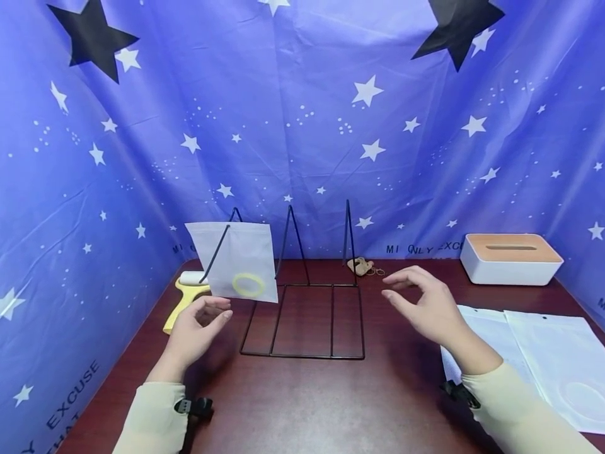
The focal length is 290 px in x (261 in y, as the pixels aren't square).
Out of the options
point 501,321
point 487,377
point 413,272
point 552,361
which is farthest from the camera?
point 501,321

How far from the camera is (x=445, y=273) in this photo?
77.6 cm

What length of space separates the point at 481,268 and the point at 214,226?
609 millimetres

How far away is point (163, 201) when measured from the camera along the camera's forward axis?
0.77 metres

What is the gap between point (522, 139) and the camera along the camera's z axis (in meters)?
0.59

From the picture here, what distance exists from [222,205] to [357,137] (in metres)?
0.38

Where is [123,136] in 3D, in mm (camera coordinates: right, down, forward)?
(-383, -213, 635)

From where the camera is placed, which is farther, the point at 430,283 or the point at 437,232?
the point at 437,232

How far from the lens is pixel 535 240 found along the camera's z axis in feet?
2.35

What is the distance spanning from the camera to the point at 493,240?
2.383 ft

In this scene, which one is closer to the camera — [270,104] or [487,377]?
[487,377]

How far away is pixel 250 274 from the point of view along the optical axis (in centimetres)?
64.0

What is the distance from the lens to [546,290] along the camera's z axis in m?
0.69

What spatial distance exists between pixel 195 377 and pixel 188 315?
6.14 inches

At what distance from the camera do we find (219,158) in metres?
0.65

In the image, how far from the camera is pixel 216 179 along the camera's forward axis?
2.275ft

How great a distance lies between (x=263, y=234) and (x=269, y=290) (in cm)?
17.2

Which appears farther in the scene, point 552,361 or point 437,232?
point 437,232

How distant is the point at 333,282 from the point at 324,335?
16.3 centimetres

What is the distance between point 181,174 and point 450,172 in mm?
626

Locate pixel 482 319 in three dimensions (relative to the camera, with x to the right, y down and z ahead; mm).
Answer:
(388, 221, 626)

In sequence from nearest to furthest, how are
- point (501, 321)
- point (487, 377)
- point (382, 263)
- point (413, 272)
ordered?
point (487, 377) → point (413, 272) → point (501, 321) → point (382, 263)

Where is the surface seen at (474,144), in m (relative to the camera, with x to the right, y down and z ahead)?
(0.366, -0.195, 0.619)
